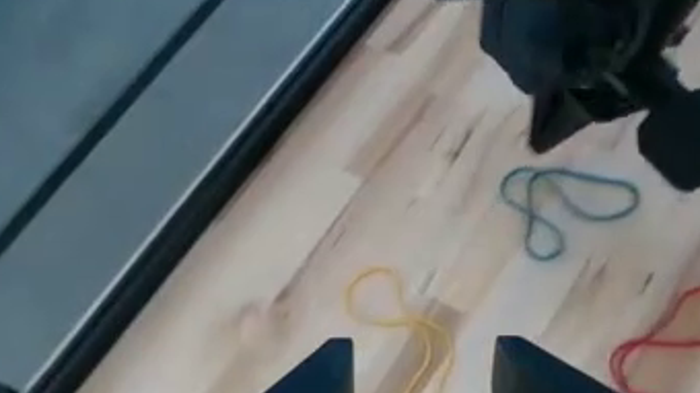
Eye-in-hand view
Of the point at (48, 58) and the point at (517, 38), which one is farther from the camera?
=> The point at (48, 58)
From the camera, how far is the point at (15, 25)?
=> 2.6 m
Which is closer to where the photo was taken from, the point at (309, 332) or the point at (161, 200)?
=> The point at (309, 332)
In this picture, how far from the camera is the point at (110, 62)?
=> 2.3 m
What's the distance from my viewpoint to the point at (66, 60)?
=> 2.4 m
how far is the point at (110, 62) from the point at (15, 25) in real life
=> 0.6 m
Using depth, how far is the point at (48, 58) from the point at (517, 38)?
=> 2.5 m
